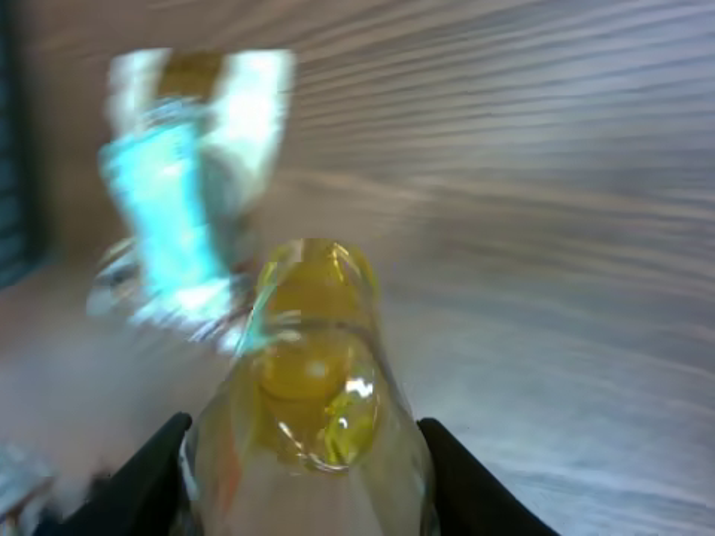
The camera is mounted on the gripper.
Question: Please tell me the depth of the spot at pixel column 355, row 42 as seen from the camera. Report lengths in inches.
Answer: approximately 12.0 in

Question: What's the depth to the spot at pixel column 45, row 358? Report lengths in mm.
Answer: approximately 559 mm

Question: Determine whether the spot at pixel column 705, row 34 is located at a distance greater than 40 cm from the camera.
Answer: nope

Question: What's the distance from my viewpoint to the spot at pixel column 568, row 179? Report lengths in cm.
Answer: approximately 26.9 cm

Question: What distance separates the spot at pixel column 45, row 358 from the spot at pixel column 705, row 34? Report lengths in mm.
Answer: approximately 668 mm

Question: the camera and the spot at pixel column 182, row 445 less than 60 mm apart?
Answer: nope

